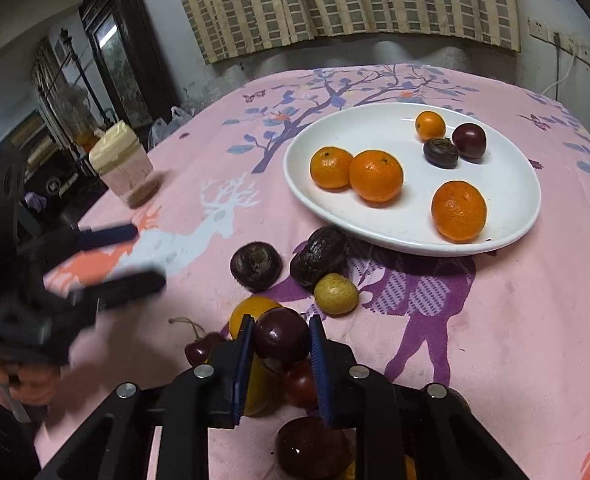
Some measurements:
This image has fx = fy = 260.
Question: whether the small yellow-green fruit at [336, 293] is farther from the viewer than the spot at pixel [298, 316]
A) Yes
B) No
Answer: A)

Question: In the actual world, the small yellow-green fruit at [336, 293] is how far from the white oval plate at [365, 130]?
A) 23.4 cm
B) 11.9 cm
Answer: A)

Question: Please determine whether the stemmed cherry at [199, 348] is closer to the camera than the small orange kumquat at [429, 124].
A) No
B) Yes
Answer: B)

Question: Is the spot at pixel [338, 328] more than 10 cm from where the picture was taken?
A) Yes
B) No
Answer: A)

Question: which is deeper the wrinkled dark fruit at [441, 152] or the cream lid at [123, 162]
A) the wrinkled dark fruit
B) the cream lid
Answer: B)

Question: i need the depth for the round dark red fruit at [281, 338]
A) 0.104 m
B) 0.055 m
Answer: A)

